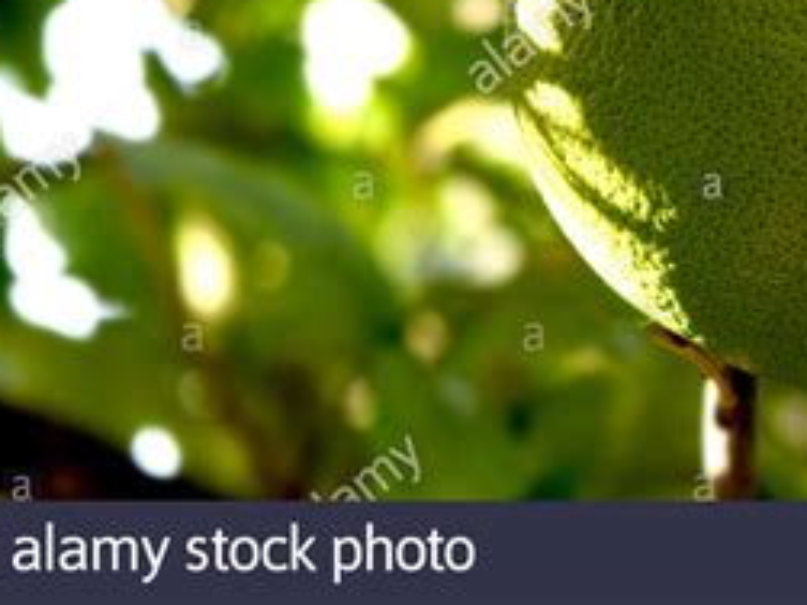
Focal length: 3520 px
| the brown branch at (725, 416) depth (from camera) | 0.548 m |
